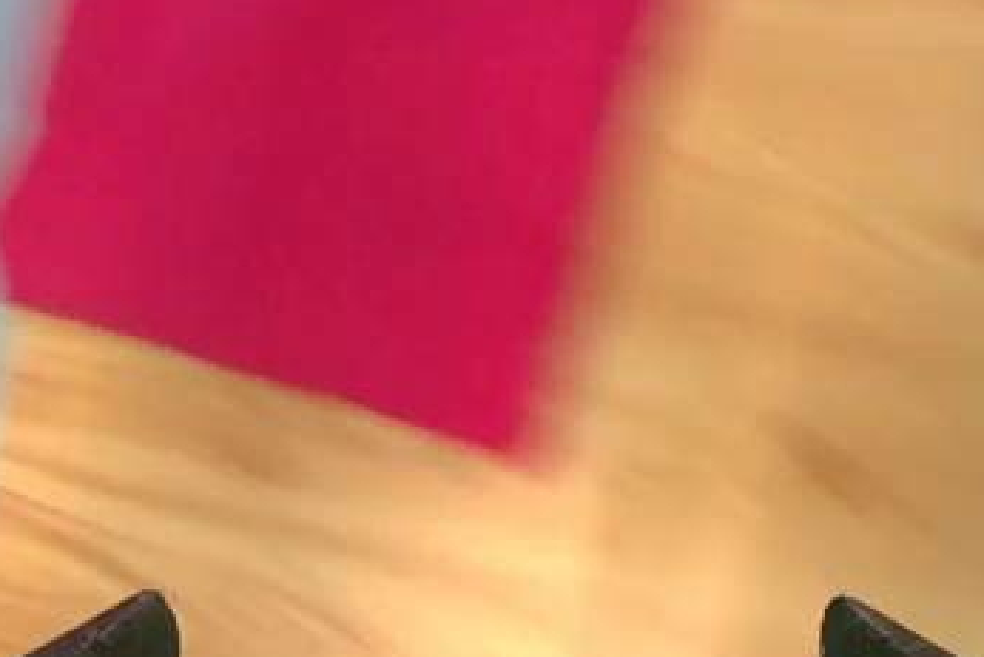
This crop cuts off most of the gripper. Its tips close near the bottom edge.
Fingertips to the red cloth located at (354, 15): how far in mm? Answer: 287 mm
